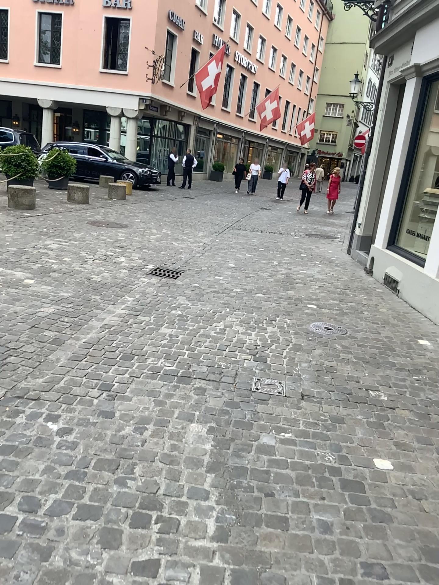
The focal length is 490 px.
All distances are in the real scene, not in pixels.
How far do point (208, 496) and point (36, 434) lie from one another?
88cm

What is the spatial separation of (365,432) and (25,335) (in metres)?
2.35

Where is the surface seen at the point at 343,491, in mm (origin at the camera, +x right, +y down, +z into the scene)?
(540, 892, 2111)

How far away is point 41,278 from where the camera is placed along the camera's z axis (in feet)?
16.1

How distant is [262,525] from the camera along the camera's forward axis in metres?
1.86

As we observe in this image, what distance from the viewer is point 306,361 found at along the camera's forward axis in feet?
11.7

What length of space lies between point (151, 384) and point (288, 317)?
6.50 ft

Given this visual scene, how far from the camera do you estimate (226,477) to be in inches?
83.7

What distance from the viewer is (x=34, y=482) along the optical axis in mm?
1958

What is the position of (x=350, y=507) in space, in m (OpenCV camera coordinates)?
(0.54, 0.92, 2.01)

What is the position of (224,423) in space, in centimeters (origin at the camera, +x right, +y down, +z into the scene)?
(3, 73, 259)

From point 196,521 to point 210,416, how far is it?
823 millimetres

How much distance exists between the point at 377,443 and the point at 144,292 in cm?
297

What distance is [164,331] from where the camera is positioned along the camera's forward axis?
12.8ft

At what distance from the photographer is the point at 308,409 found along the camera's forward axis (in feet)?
9.30

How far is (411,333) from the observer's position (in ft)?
14.8

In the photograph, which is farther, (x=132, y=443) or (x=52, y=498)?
(x=132, y=443)

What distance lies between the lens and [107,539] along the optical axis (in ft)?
5.58

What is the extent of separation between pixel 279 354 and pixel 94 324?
148 centimetres
